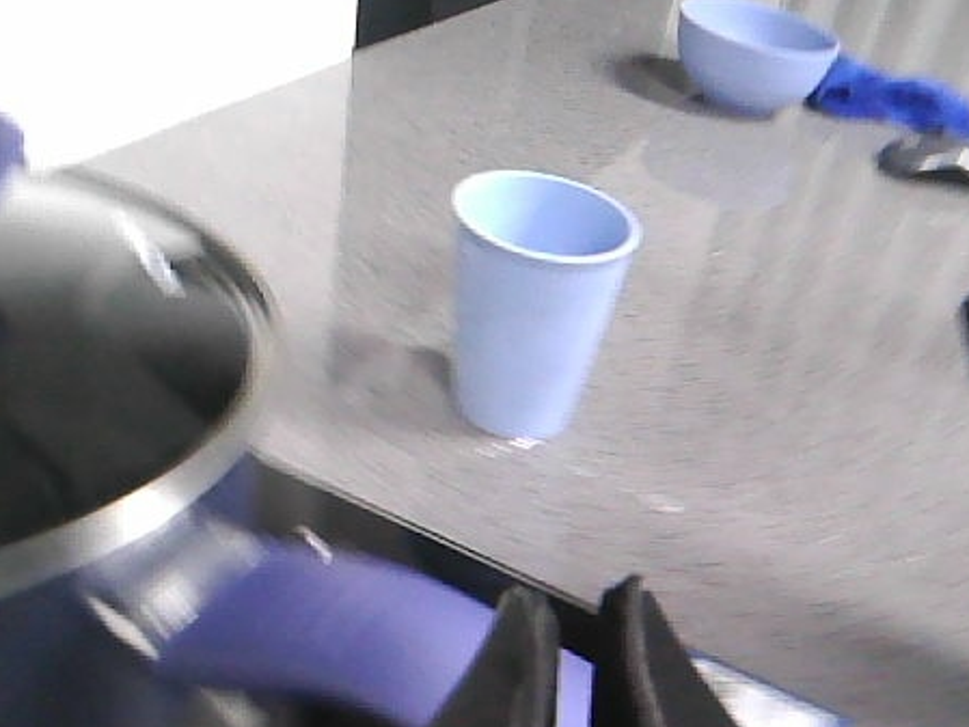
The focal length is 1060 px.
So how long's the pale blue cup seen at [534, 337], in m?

0.123 m

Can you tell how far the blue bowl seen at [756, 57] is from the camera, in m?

0.880 m

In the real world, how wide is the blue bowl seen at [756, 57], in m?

0.127 m

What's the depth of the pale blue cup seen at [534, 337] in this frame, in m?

0.461 m

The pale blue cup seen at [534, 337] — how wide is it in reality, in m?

0.070 m

